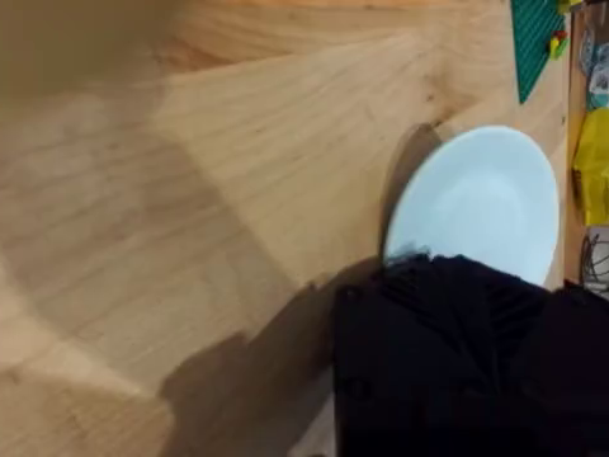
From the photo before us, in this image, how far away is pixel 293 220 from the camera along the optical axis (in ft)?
0.48

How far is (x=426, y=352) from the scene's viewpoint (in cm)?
13.4

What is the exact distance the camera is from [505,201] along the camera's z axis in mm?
205

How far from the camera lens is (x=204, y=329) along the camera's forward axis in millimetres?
123

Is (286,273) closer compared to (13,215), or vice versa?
(13,215)

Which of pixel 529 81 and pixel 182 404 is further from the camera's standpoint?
pixel 529 81

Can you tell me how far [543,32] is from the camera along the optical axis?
37.0cm

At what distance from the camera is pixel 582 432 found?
99 mm

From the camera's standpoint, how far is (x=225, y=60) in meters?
0.12

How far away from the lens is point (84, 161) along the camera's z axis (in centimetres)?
9.5

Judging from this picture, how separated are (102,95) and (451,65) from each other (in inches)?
7.61

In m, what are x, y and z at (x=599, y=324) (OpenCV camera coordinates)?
(0.096, 0.031, 0.146)

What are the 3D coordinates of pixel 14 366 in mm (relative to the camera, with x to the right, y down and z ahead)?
(-54, 26, 88)

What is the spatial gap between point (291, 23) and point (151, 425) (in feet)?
0.38

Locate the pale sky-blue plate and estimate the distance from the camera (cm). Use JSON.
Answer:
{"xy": [487, 202], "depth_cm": 20.3}

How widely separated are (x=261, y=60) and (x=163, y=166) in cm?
4.5

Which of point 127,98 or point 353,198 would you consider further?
point 353,198

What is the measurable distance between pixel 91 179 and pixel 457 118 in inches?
8.13
